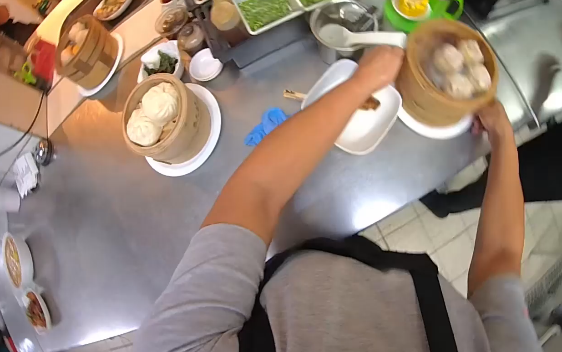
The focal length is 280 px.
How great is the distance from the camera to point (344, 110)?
13.61 inches

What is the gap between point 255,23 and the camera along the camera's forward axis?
1.716 ft

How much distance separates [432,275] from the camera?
0.246 meters

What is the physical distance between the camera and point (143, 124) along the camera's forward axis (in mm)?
424

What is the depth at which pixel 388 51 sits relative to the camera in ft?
1.189

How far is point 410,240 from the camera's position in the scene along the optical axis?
123.1 cm

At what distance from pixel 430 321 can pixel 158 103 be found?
46.6cm

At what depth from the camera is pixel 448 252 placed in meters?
1.117

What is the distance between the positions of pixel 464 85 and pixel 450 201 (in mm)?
998

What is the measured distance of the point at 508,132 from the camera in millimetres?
344

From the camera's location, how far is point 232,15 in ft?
1.367

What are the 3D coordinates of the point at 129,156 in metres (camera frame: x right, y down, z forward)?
(-0.345, -0.039, 0.565)

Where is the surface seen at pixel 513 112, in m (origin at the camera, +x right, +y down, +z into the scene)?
(0.502, -0.136, 0.443)

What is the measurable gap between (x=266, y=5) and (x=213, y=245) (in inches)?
19.97

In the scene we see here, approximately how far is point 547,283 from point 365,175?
63.94 inches

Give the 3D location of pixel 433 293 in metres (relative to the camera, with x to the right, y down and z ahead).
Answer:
(0.144, 0.119, 0.226)

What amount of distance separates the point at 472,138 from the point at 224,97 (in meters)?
0.505
